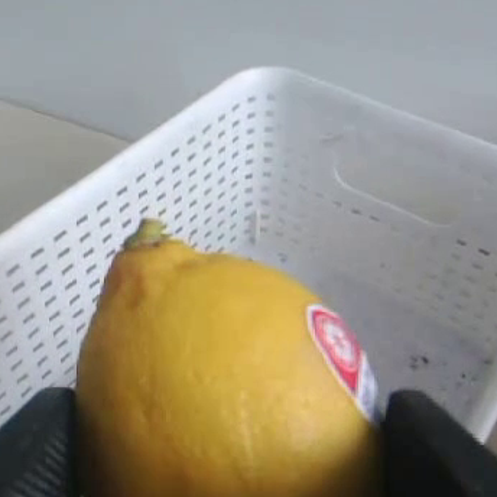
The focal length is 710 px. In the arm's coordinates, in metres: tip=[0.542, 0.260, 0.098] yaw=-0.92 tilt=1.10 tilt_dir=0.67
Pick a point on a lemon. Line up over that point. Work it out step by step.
Lemon: at (231, 431)
Where the gripper would land: (236, 442)
Error right in the picture ~ 0.000 m
Error up in the picture ~ -0.012 m
Picture right, in the arm's axes = (cos(yaw), sin(yaw)) = (cos(-0.92), sin(-0.92)) = (0.606, -0.796)
Picture up, in the arm's axes = (-sin(yaw), cos(yaw)) = (0.796, 0.606)
Move = error right * picture right + error up * picture up = 0.000 * (0.606, -0.796) + (-0.012) * (0.796, 0.606) = (-0.010, -0.007) m
New position = tip + move = (0.542, 0.260) + (-0.010, -0.007) = (0.532, 0.253) m
Length of the move = sqrt((-0.010)**2 + (-0.007)**2) = 0.012 m
Lined up before the move (within 0.02 m)? 0.012 < 0.02, so yes
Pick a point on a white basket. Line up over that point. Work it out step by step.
White basket: at (373, 213)
Where the gripper would land: (236, 442)
Error right in the picture ~ 0.059 m
Error up in the picture ~ 0.155 m
Picture right, in the arm's axes = (cos(yaw), sin(yaw)) = (cos(-0.92), sin(-0.92)) = (0.606, -0.796)
Picture up, in the arm's axes = (-sin(yaw), cos(yaw)) = (0.796, 0.606)
Move = error right * picture right + error up * picture up = 0.059 * (0.606, -0.796) + 0.155 * (0.796, 0.606) = (0.159, 0.047) m
New position = tip + move = (0.542, 0.260) + (0.159, 0.047) = (0.701, 0.307) m
Length of the move = sqrt(0.159**2 + 0.047**2) = 0.166 m
Lined up before the move (within 0.02 m)? 0.166 >= 0.02, so no
